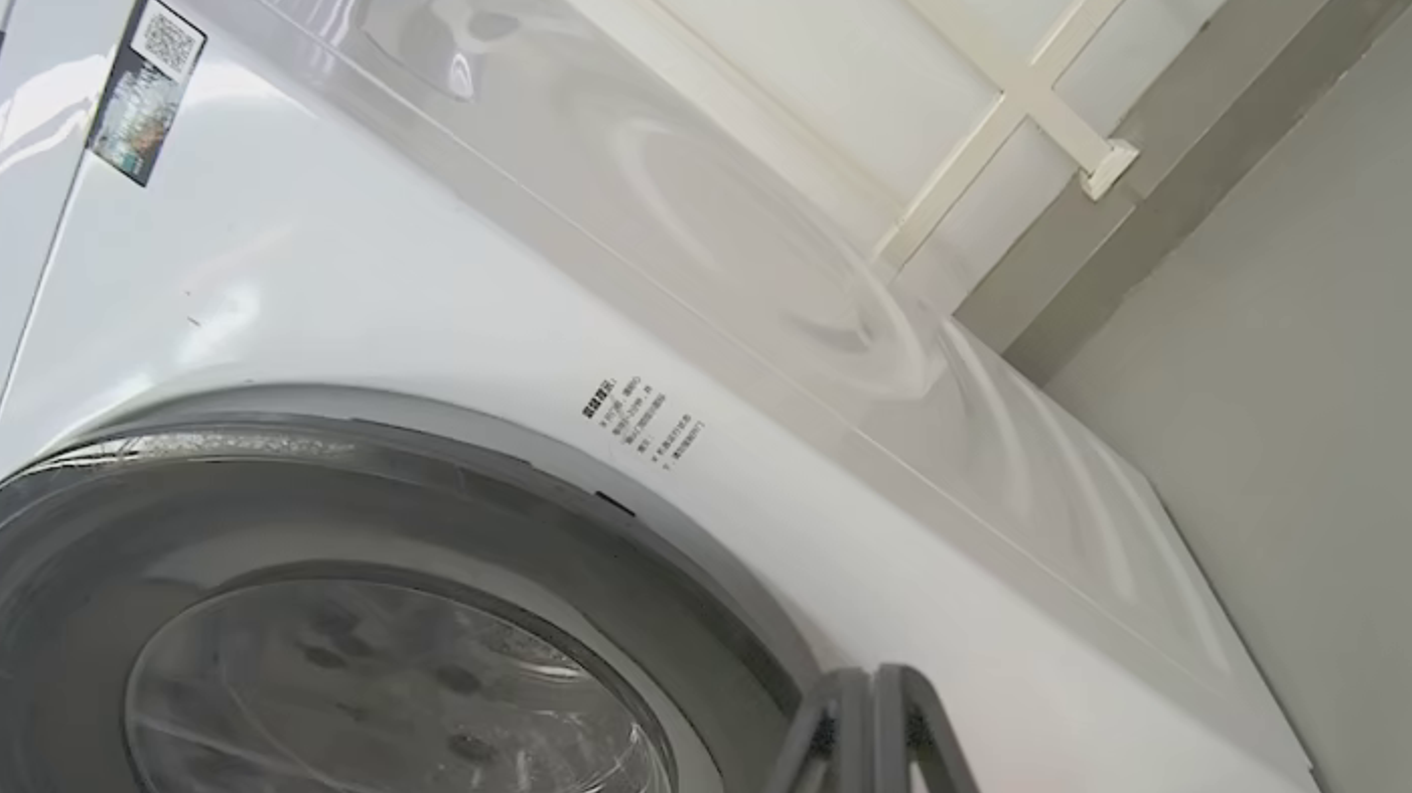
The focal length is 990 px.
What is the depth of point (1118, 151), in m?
1.112
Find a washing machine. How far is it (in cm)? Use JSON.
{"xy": [343, 443], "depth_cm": 37.8}
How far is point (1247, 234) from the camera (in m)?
0.989
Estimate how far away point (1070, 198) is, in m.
1.198
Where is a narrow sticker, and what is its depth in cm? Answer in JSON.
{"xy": [156, 61], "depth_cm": 34.5}
